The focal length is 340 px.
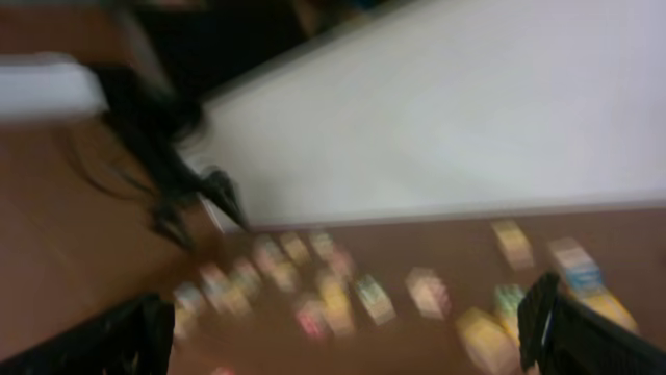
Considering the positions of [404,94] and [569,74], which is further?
[404,94]

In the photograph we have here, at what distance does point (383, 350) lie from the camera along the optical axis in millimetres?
386

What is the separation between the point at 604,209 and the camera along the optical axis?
49.4 cm

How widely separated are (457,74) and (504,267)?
0.319 meters

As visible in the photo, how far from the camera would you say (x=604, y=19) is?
443mm

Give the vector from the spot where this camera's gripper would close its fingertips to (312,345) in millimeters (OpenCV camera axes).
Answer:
(-22, 171, 341)

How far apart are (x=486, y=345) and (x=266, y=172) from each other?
713 mm

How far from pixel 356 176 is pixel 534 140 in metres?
0.355

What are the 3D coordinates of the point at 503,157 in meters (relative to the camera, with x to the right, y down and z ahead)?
(0.299, -0.050, 0.581)

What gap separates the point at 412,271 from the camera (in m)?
0.514

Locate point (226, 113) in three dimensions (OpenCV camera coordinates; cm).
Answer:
(-27.9, -19.8, 90.9)

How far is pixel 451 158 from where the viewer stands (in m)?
0.631

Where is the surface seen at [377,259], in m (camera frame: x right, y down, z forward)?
(0.081, 0.127, 0.583)

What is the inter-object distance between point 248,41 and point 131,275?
66.8 cm

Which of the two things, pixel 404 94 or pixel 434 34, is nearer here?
pixel 434 34

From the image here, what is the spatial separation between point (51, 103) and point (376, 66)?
1.622ft

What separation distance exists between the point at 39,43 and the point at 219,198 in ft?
2.250

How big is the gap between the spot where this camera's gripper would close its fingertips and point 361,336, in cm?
36.1

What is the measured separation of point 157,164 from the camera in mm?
460

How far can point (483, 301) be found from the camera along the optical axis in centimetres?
40.5

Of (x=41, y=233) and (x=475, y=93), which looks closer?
(x=475, y=93)

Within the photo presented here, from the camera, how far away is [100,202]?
850 mm

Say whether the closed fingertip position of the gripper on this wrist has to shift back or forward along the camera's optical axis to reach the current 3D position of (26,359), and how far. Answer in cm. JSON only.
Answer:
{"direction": "back", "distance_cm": 3.8}

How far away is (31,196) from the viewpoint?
75.4cm

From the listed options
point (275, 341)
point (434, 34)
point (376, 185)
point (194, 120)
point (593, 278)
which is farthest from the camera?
point (376, 185)

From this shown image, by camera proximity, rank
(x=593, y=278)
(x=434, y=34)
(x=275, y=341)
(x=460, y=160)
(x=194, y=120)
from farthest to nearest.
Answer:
1. (x=460, y=160)
2. (x=434, y=34)
3. (x=194, y=120)
4. (x=275, y=341)
5. (x=593, y=278)

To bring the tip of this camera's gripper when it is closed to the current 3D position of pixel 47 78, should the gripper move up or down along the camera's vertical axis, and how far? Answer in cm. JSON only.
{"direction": "up", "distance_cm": 15.3}
